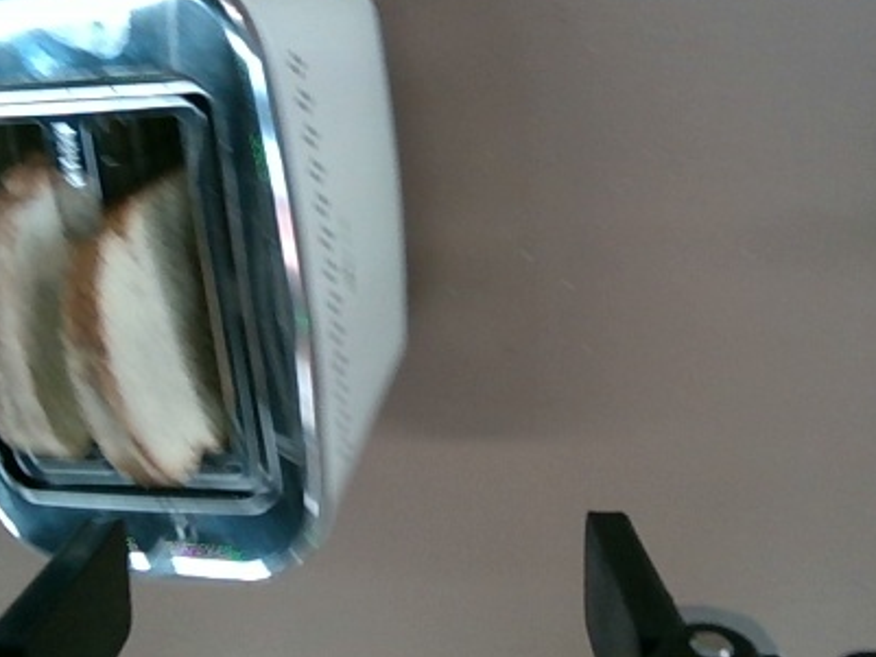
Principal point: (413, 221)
[request] Tell me the coordinates of the pale brown-crusted bread slice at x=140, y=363 in the camera's frame of reference, where the axes are x right, y down, z forward, in cm.
[reply] -9.2, 4.8, 28.6
[request] Hey, could you tell me where the toaster sits relative to the gripper camera? Give me x, y, z in cm, with the axes defined as x right, y down, z forward.
[reply] -10.1, -5.3, 27.9
